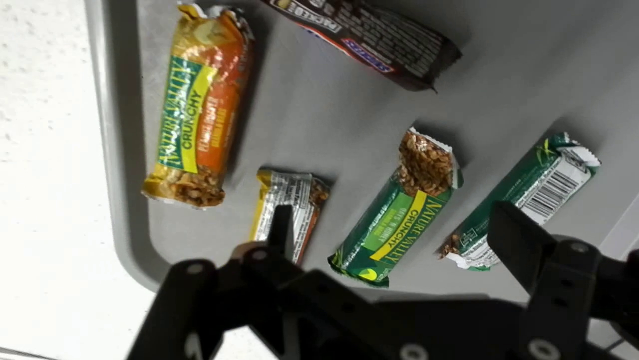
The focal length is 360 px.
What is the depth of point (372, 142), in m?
0.253
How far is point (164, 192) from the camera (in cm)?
23.8
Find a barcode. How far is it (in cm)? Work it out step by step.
Pixel: (560, 185)
Edges: (535, 212), (568, 177)
Size in pixels = sqrt((568 - 535)**2 + (212 - 177)**2) = 48 px
True size ~ 3.2 cm
Depth = focal length * true size / size in pixels = 360 * 3.2 / 48 = 24.0 cm
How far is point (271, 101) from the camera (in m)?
0.233
